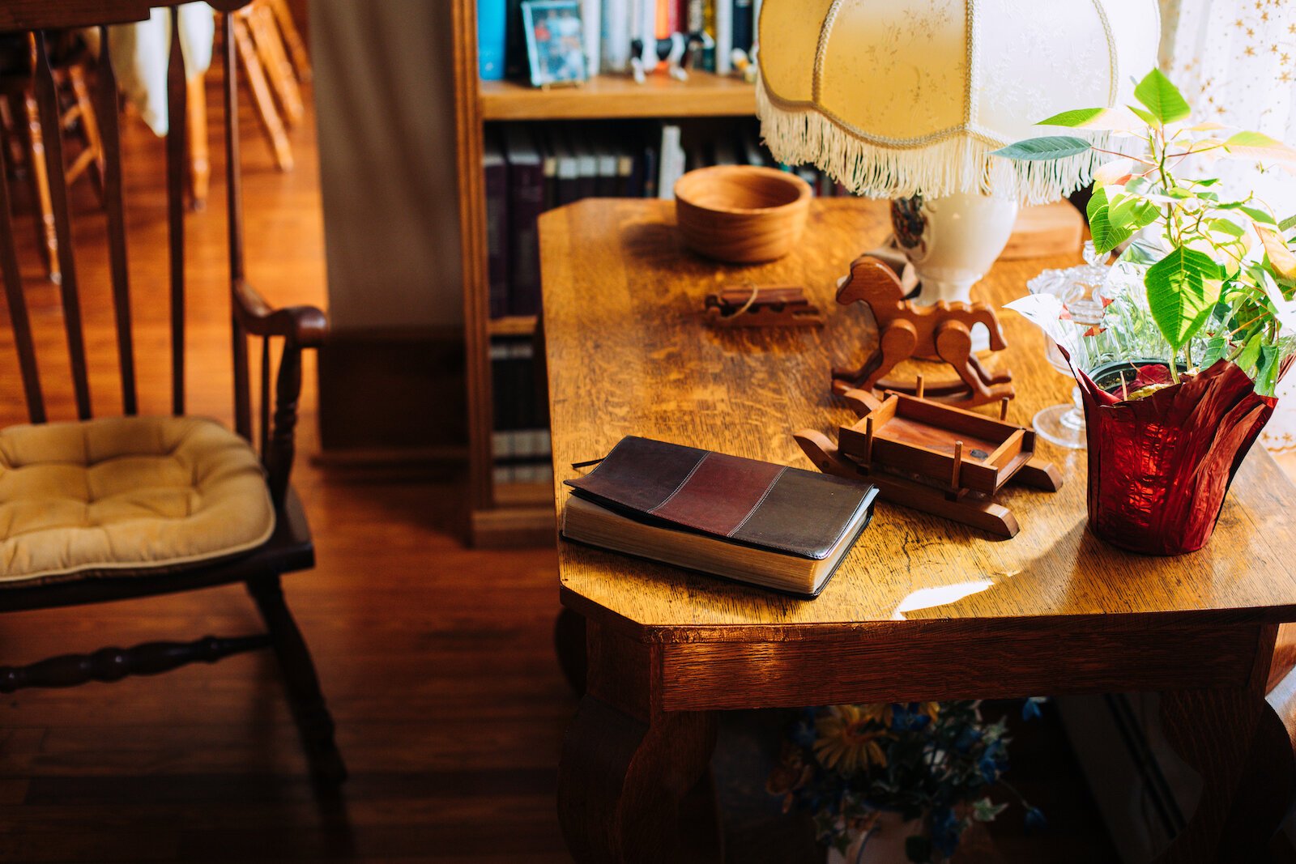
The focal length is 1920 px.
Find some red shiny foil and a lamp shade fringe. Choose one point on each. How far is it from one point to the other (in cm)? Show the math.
Red shiny foil: pixel (1168, 456), depth ≈ 145.1 cm
Lamp shade fringe: pixel (917, 159), depth ≈ 161.6 cm
Difference across the image ≈ 29.9 cm
Depth difference = 161.6 - 145.1 = 16.5 cm
Straight-line distance = sqrt(difference across the image^2 + depth difference^2) = sqrt(29.9^2 + 16.5^2) = 34.2 cm
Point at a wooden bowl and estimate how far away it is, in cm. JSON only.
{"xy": [742, 211], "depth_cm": 192.3}
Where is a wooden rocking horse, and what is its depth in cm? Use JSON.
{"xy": [920, 334], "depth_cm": 169.9}
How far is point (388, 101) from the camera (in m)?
2.515
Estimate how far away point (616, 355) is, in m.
1.782
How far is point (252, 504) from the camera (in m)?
1.910
